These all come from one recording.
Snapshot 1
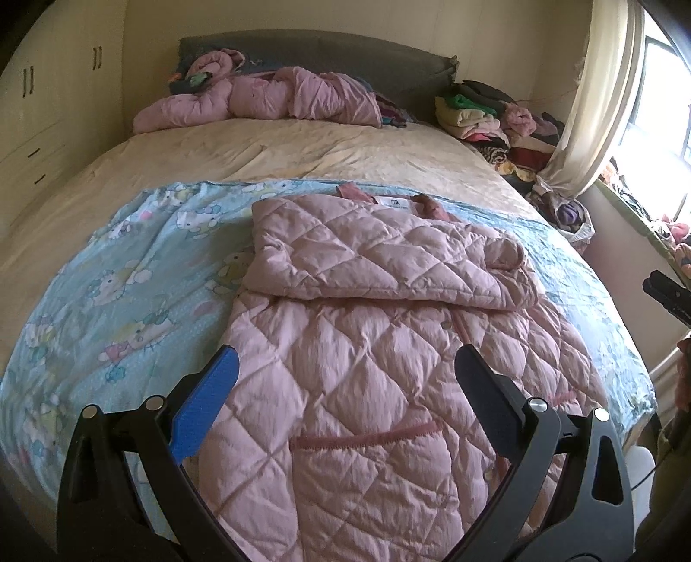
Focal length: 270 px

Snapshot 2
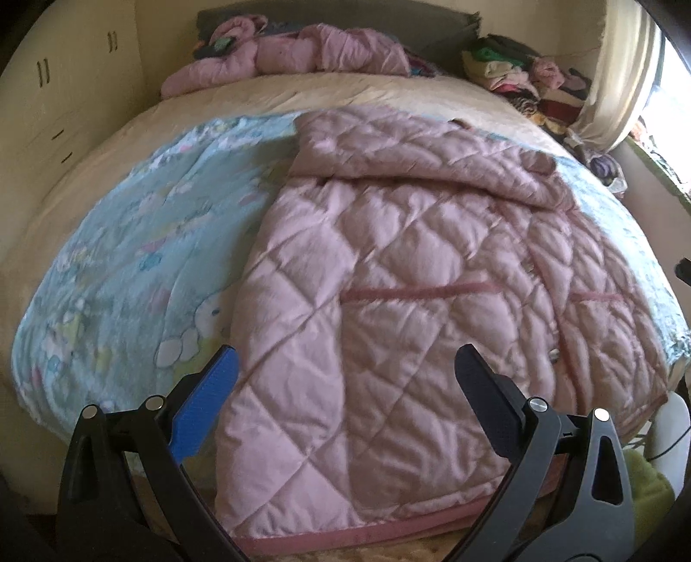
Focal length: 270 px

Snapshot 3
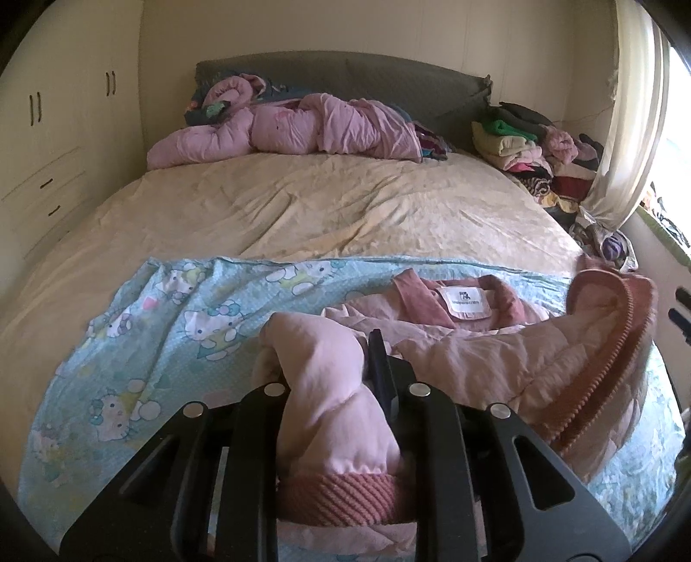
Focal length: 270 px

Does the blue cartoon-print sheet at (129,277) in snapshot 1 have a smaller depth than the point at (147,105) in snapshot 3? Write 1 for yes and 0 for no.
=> 1
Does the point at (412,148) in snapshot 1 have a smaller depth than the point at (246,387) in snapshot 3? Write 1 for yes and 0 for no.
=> 0
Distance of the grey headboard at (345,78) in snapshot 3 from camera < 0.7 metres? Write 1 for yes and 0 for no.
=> 0
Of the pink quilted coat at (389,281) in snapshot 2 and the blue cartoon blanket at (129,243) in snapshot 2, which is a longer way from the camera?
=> The blue cartoon blanket.
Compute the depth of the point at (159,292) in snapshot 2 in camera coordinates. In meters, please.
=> About 0.219 metres.
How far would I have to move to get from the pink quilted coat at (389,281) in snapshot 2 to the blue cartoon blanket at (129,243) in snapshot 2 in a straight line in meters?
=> About 0.334 metres.
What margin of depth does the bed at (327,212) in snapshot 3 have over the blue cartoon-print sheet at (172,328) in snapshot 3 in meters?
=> About 0.321 metres.
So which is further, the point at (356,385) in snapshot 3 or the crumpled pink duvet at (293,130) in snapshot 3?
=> The crumpled pink duvet at (293,130) in snapshot 3.
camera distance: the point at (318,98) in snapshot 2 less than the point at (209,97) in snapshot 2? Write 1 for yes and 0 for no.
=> 1
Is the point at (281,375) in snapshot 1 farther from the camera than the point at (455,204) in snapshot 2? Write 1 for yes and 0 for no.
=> 0
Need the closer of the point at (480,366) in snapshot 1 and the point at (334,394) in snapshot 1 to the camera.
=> The point at (480,366) in snapshot 1.
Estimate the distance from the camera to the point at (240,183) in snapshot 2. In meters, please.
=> About 0.347 metres.
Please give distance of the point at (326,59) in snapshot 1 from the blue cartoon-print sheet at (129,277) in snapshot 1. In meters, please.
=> About 1.865 metres.
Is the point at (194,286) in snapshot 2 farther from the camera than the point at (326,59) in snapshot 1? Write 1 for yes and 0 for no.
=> 0
